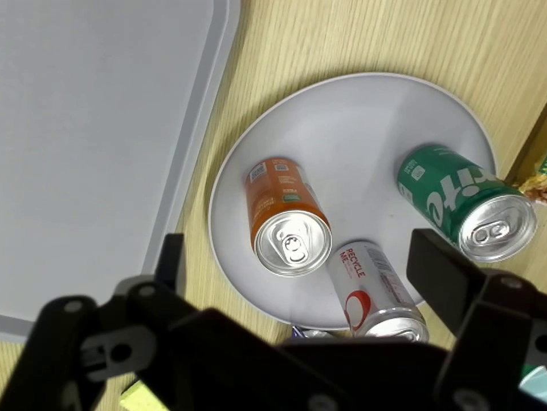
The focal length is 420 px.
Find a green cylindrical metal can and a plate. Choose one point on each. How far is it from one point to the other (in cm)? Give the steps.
Green cylindrical metal can: pixel (477, 210), depth ~ 27.9 cm
Plate: pixel (348, 126), depth ~ 35.9 cm
Gap in the image plane ~ 9.4 cm
Depth gap = 35.9 - 27.9 = 8.0 cm
Total distance = sqrt(gap in the image plane**2 + depth gap**2) = sqrt(9.4**2 + 8.0**2) = 12.3 cm
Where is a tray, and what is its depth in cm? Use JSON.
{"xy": [31, 107], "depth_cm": 34.5}
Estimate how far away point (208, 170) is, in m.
0.377
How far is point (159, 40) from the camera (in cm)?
32.5
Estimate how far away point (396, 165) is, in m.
0.377
